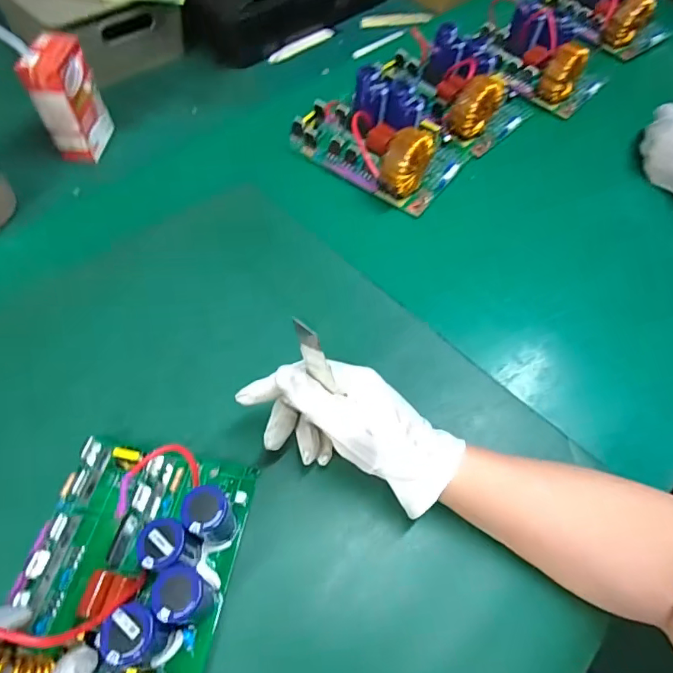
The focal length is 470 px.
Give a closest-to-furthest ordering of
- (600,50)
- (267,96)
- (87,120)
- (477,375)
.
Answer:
(477,375), (87,120), (267,96), (600,50)

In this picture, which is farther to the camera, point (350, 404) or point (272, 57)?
point (272, 57)

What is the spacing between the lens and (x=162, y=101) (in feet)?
2.017

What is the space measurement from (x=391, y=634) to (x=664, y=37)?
89.3 centimetres

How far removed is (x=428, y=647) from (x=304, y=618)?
87 millimetres

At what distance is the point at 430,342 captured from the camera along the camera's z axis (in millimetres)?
443

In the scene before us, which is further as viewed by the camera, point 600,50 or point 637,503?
point 600,50

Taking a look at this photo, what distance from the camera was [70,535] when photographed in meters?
0.338

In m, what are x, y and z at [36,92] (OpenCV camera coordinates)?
(-0.300, -0.244, 0.473)

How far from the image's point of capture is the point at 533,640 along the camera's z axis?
0.325m

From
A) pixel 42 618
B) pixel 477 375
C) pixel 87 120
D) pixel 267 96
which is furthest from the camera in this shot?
pixel 267 96

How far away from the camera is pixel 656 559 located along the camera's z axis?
30.0 cm

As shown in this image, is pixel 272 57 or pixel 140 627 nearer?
pixel 140 627

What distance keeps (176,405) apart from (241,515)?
111 millimetres

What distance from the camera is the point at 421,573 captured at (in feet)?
1.126

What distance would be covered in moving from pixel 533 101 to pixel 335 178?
31.5cm

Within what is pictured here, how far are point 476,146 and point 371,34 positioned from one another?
0.263 m

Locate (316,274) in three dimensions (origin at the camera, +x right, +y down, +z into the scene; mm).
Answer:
(-20, -63, 480)

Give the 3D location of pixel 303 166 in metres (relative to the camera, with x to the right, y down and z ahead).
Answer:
(-0.039, -0.198, 0.551)

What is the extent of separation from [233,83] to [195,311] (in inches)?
14.37

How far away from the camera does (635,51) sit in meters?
0.717

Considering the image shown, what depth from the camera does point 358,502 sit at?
1.197 feet

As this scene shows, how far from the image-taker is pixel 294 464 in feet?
1.221
